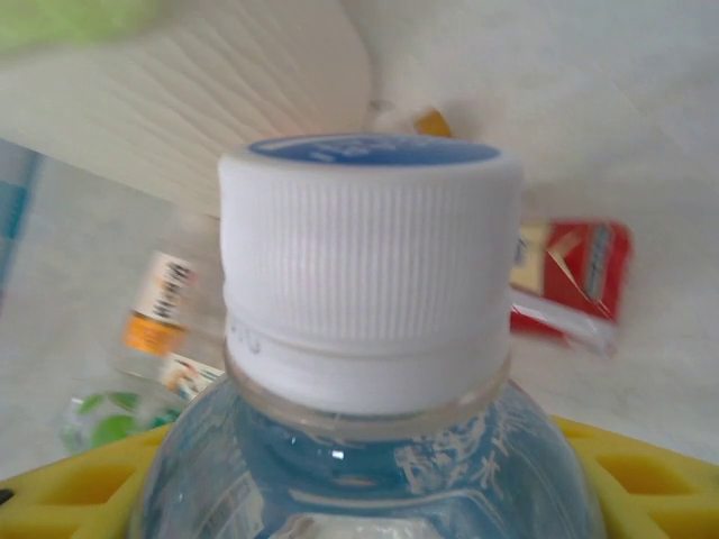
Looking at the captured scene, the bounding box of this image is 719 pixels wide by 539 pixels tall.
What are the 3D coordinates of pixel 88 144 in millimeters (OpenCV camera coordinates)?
(-156, -74, 256)

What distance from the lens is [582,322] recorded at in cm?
20.4

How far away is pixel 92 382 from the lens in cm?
47.3

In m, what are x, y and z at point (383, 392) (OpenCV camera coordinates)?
(0.004, 0.018, 0.064)

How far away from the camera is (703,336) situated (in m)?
0.228

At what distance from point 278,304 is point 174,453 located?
1.32 inches

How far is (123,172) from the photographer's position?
294 mm

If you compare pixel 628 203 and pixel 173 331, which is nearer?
pixel 628 203

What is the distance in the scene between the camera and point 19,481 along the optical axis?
65mm

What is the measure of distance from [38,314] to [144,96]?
47.0 cm

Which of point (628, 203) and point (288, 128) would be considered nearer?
point (628, 203)

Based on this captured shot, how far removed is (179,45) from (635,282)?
0.915 ft

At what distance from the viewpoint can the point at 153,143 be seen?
0.265m

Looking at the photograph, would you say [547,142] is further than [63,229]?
No

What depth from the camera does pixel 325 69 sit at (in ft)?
1.021

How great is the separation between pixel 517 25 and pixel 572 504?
0.356 m

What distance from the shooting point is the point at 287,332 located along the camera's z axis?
0.209 feet

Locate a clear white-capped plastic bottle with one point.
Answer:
(371, 337)
